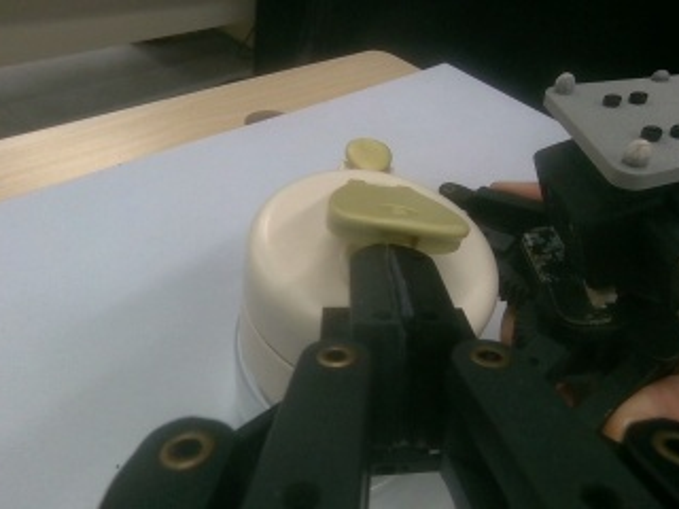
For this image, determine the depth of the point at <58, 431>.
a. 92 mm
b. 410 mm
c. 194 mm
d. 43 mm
c. 194 mm
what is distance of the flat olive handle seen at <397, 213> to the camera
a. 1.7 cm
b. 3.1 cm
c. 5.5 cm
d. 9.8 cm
d. 9.8 cm
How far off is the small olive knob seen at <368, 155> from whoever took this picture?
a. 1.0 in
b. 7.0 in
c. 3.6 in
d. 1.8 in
b. 7.0 in
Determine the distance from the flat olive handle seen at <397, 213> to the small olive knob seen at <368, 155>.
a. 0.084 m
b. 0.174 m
a. 0.084 m
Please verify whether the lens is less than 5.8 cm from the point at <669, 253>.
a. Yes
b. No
b. No
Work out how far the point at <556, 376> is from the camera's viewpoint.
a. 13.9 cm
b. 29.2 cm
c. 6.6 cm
a. 13.9 cm
